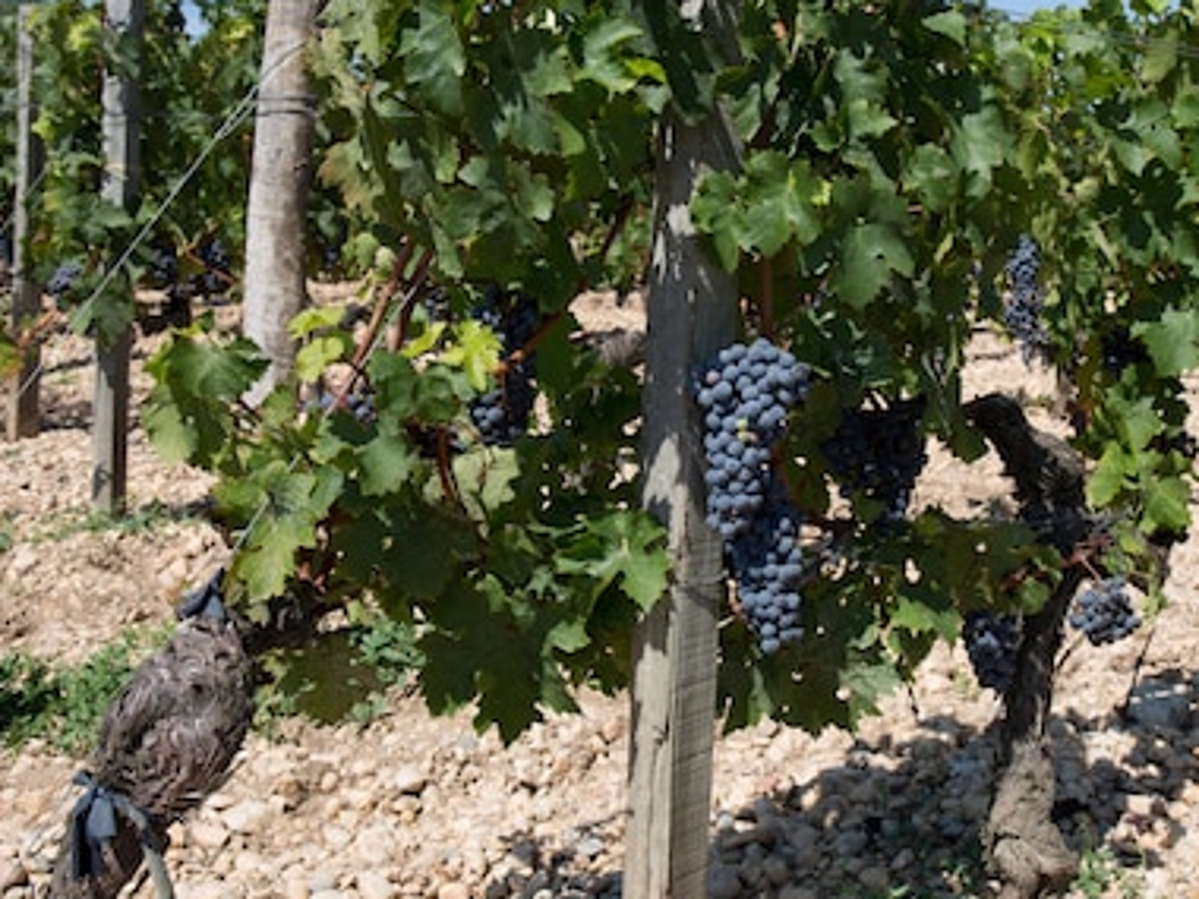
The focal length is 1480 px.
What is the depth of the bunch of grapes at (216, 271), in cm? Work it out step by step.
Opposite edges: (212, 233), (213, 301)
Actual span ≈ 35.1 cm
Span in pixels = √((213 − 212)² + (301 − 233)²) = 68 px
Distance = focal length × actual span / span in pixels = 1480 × 35.1 / 68 = 763.9 cm
